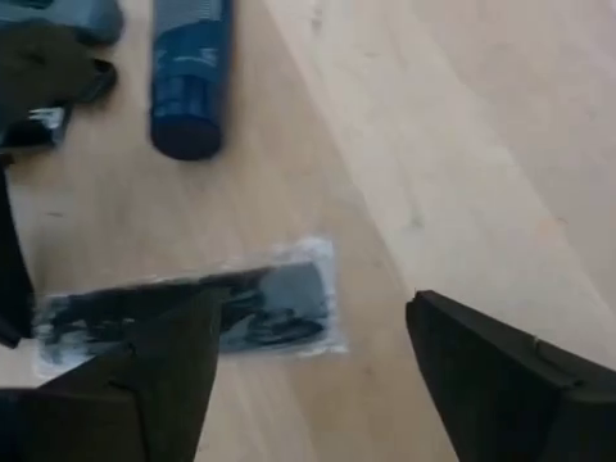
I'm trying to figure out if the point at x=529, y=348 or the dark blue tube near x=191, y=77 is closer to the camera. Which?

point at x=529, y=348

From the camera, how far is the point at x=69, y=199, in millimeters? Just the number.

198

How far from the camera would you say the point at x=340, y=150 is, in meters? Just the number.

0.162

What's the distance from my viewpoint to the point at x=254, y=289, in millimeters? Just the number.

156

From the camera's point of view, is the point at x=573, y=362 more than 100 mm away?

nope

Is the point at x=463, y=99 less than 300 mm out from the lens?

yep

